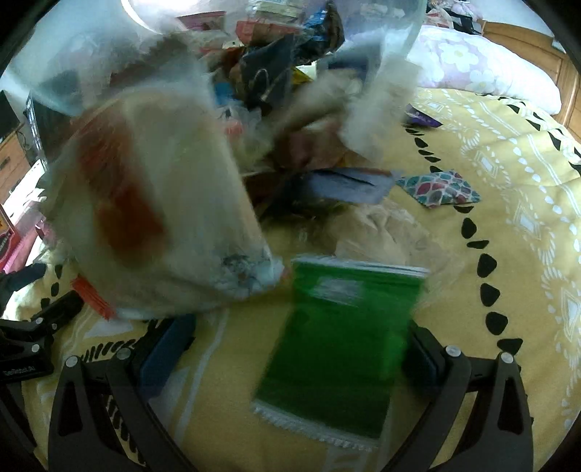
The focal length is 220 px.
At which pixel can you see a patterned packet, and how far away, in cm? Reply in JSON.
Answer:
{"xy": [436, 188], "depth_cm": 14.1}

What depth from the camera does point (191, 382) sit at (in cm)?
7.9

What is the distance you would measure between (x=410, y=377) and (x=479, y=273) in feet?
0.25

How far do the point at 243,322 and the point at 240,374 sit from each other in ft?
0.08

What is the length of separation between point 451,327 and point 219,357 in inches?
4.32

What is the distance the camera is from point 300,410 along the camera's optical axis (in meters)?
0.07

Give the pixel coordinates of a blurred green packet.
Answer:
(338, 344)

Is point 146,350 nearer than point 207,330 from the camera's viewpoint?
Yes

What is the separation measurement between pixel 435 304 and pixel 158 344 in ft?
0.41

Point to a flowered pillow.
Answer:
[482,69]

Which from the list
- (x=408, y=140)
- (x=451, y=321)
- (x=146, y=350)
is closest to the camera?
(x=146, y=350)

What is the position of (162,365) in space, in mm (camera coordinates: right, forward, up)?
(-49, 66, -48)

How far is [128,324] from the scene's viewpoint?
0.09 meters

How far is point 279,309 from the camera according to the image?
99 millimetres

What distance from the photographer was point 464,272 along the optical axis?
0.317 ft

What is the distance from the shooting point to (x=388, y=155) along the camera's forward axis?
17.3cm

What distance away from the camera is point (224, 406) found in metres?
0.07

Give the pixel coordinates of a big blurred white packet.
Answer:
(156, 217)

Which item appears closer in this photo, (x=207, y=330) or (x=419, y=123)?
(x=207, y=330)

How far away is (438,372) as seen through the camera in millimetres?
54

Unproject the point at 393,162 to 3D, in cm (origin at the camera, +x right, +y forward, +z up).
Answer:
(8.9, 16.7, 6.8)
